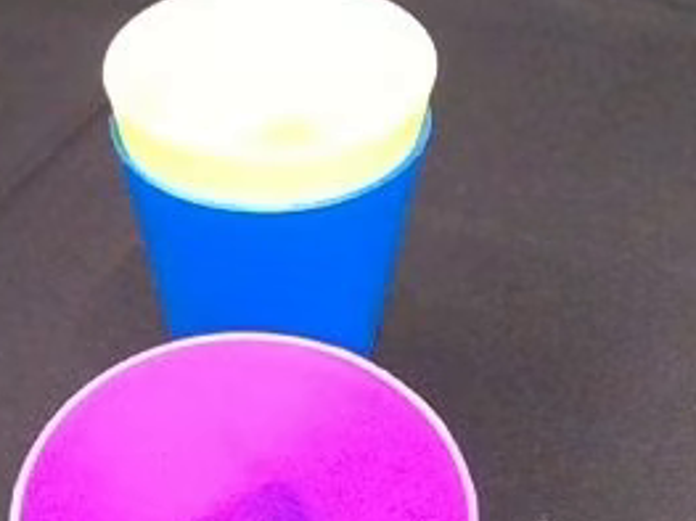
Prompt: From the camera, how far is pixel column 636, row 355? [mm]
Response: About 279 mm

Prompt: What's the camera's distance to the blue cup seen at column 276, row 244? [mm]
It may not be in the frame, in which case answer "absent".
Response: About 193 mm

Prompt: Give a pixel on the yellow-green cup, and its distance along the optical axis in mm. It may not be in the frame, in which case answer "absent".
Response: column 271, row 85, 204 mm

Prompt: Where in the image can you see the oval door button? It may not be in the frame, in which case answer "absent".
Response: absent

